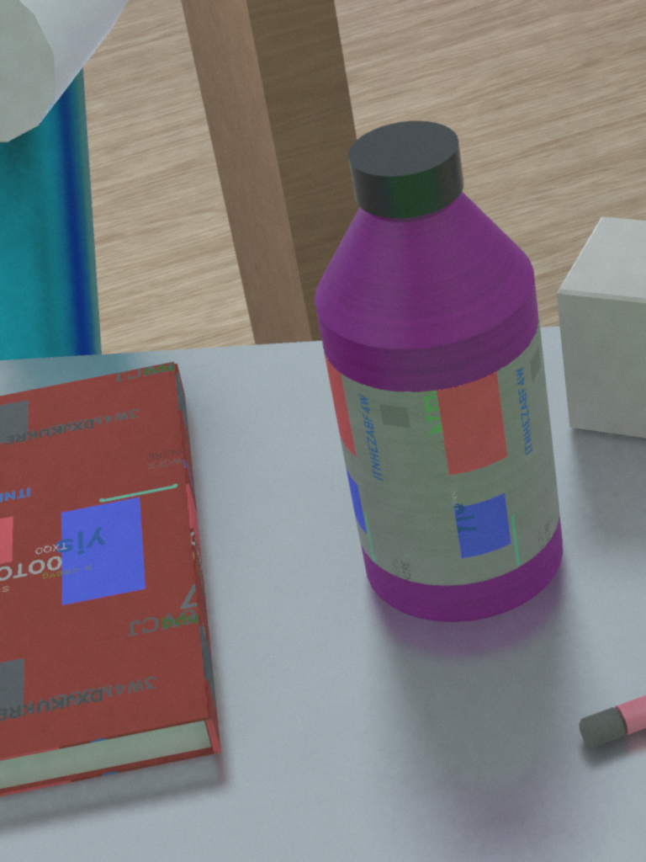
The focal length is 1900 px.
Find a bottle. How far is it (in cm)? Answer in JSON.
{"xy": [439, 386], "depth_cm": 52.1}
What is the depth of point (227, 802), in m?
0.53
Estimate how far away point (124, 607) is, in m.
0.58
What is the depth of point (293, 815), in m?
0.52
